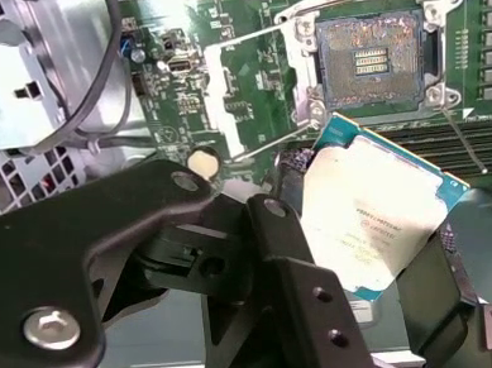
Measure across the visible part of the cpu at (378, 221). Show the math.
Physical size ≈ 4.1 cm
Opposite edges: (303, 180), (422, 245)
Apparent size = √((422 − 303)² + (245 − 180)²) = 136 px
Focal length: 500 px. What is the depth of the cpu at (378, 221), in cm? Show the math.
Depth = focal length × physical size / apparent size = 500 × 4.1 / 136 = 15.1 cm
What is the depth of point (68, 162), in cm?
33.5
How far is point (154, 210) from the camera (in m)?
0.095
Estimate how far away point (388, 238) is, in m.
0.149
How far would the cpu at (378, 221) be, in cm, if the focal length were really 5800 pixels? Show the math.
Depth = focal length × physical size / apparent size = 5800 × 4.1 / 136 = 174.9 cm
